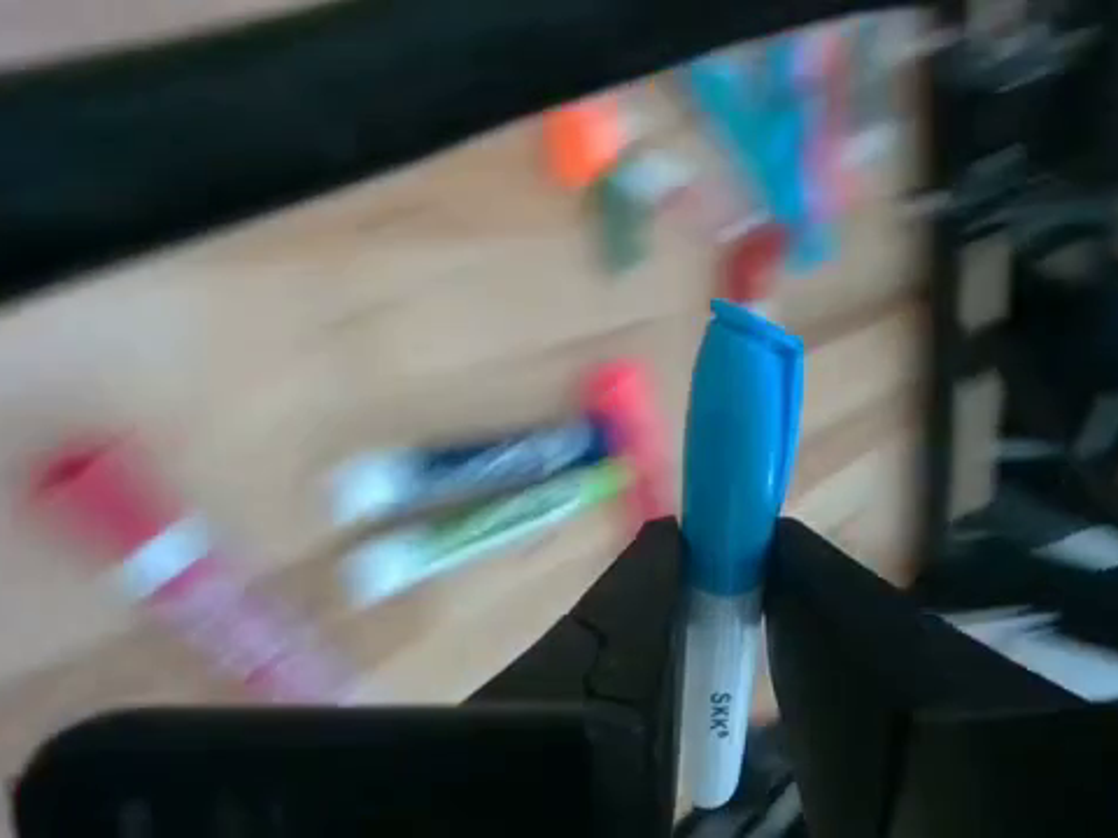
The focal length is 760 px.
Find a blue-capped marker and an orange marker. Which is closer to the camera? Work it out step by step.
Blue-capped marker: at (751, 361), depth ≈ 8.7 cm
Orange marker: at (585, 129), depth ≈ 29.0 cm
Comparison: 8.7 < 29.0
Closer: blue-capped marker
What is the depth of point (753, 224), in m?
0.389
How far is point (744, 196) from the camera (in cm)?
38.0
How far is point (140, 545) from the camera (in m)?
0.178
